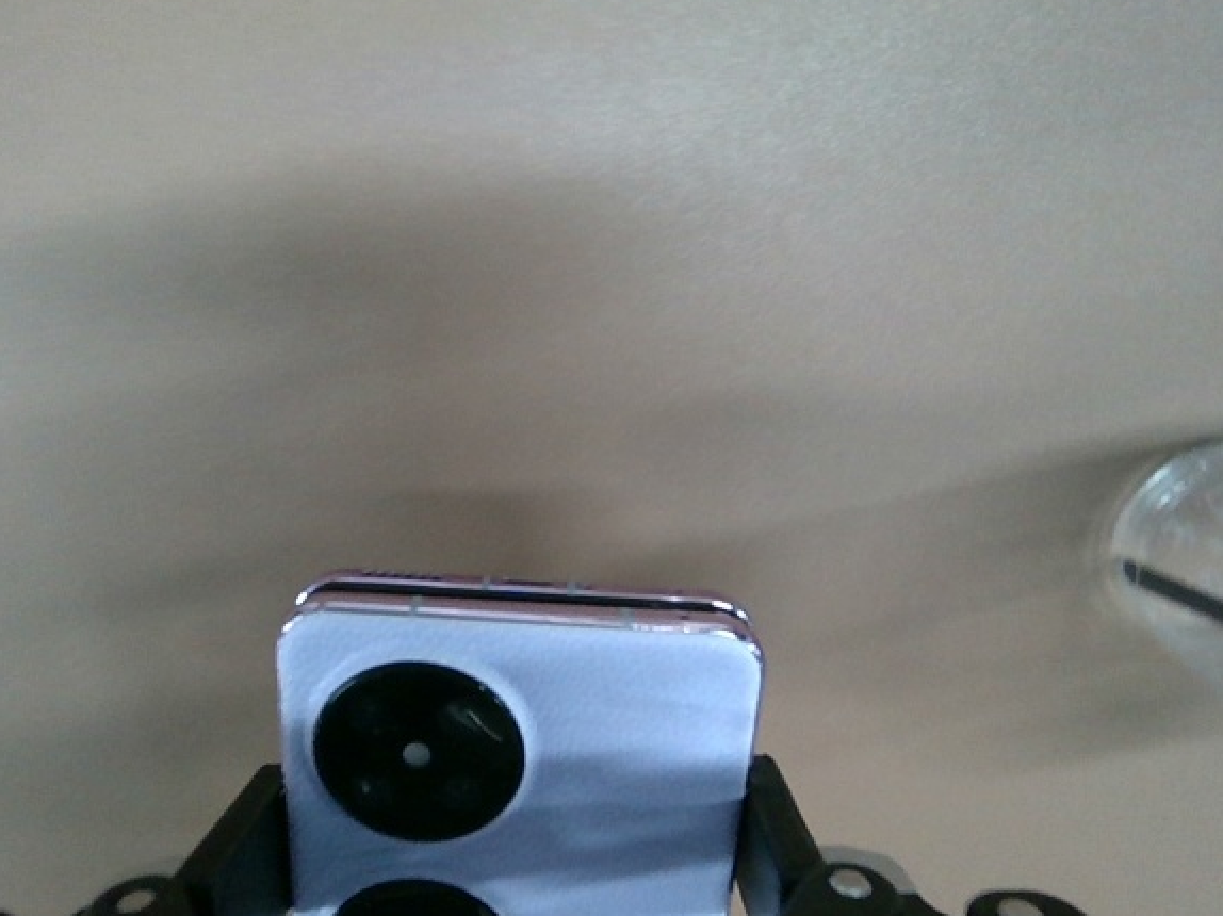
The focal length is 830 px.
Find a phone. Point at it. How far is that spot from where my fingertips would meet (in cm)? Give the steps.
Where the fingertips would meet: pixel (517, 782), depth ≈ 16.4 cm
Phone: pixel (516, 757), depth ≈ 12.6 cm
Ahead = object depth − fingertip depth = 12.6 − 16.4 = -3.8 cm
Right of the fingertips ≈ 0.2 cm
Down from the fingertips ≈ -1.8 cm
Total distance = √(ahead² + right² + down²) = √((-3.8)² + 0.2² + (-1.8)²) = 4.2 cm
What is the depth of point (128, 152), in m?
0.19
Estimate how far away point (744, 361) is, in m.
0.21
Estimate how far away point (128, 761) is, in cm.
24.9
